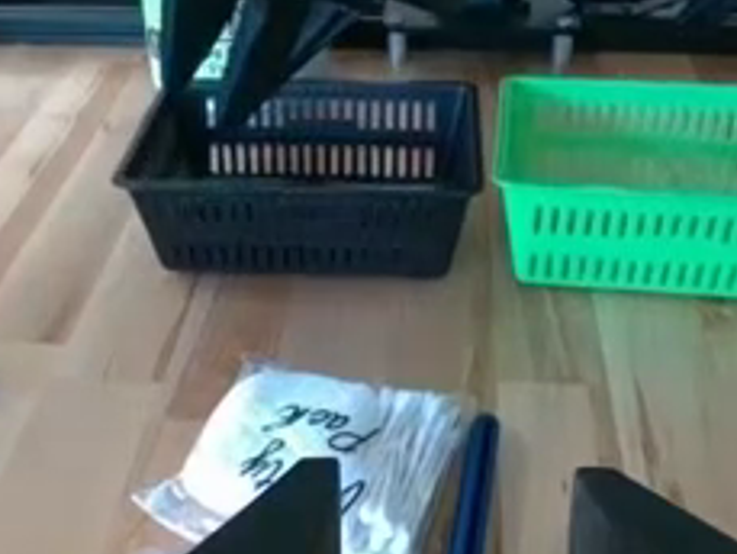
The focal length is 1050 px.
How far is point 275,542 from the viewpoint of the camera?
8.3 centimetres

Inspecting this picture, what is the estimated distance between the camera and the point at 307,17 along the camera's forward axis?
416 millimetres

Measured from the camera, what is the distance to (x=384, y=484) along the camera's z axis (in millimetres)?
343

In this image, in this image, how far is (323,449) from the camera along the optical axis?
34.8cm

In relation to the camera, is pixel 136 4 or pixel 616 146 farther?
pixel 136 4

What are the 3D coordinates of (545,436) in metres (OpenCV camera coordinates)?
(0.066, 0.060, 0.388)

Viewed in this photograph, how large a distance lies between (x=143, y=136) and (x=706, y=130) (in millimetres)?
273

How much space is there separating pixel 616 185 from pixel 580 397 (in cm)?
16.5

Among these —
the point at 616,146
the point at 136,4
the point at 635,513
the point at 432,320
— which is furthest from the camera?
the point at 136,4

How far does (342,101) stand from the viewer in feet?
1.79

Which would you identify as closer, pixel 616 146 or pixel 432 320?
pixel 432 320

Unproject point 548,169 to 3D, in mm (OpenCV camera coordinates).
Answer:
(91, -54, 536)

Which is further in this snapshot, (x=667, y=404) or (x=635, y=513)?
(x=667, y=404)

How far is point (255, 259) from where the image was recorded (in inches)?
18.99

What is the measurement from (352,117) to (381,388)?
0.20 metres

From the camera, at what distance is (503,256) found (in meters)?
0.50

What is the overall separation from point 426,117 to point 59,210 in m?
0.20

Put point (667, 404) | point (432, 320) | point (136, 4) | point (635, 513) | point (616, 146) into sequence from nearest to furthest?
point (635, 513) < point (667, 404) < point (432, 320) < point (616, 146) < point (136, 4)

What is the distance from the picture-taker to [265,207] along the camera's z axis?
459 mm

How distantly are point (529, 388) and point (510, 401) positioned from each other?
1.1 cm

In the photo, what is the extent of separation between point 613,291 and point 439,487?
0.15 m

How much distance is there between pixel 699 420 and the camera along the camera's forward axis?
1.294 feet

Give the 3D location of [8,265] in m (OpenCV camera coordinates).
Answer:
(-0.172, -0.005, 0.496)
